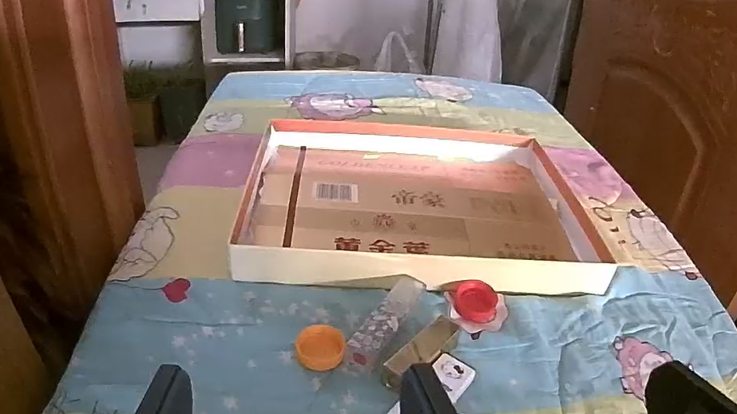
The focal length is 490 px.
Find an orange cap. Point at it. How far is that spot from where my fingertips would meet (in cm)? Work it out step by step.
Where the fingertips would meet: pixel (297, 375), depth: about 13.1 cm
Orange cap: pixel (318, 347), depth: about 29.7 cm
Forward = object depth - fingertip depth = 29.7 - 13.1 = 16.6 cm
Right of the fingertips: about 1.3 cm
Down from the fingertips: about 2.6 cm
Total distance = sqrt(forward^2 + right^2 + down^2) = sqrt(16.6^2 + 1.3^2 + 2.6^2) = 16.9 cm
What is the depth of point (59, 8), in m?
0.27
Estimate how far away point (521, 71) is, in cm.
160.1
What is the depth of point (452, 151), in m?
0.51
